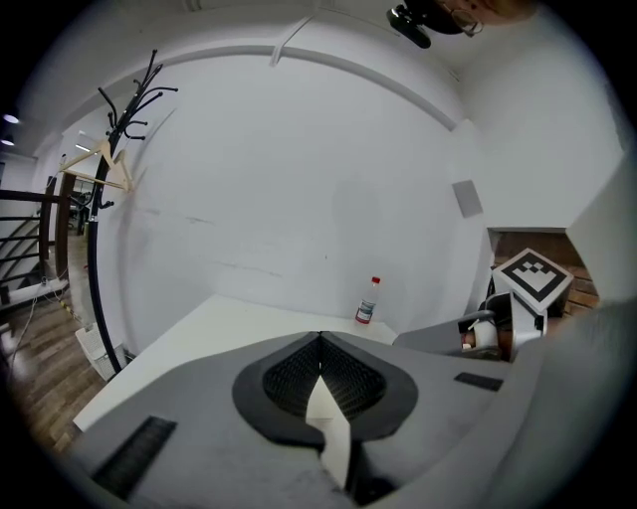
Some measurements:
I'd like the distance from the camera to point <196, 211>. I need it in cm. Reply in plain English. The camera is separated from point <196, 211> by 52.8 cm.
Tell me how far into the scene point <275, 243> sits, measured from the camera. I need it in cm. Reply in plain English. Relative to the camera, point <275, 243> sits at a depth of 59.5 cm.
Would point <194, 169> be more than 20 cm from the camera in this shot? Write 1 for yes and 0 for no. 1
Can you tell how far point <230, 155> is from the camera (cm)? Reply in plain English. The distance from the camera to point <230, 155> is 52.8 cm.
How far off is point <249, 139> from whoever took this picture (cm)? Reply in plain English. Along the camera's viewing axis, point <249, 139> is 53.3 cm out.
